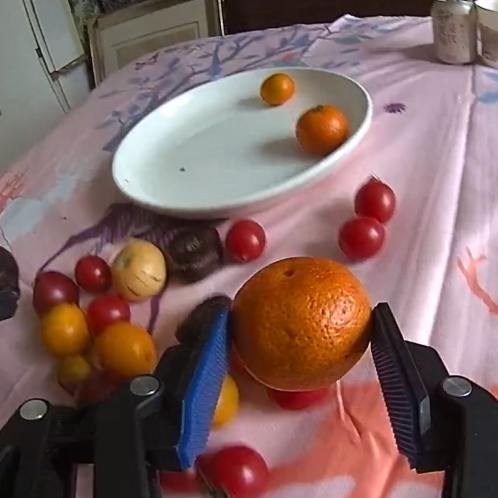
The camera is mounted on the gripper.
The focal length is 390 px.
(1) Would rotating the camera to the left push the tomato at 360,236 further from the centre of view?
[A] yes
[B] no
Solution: [A]
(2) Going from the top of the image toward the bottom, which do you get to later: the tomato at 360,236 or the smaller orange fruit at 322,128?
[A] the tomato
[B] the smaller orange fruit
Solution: [A]
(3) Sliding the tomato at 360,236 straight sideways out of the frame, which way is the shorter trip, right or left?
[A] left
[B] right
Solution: [B]
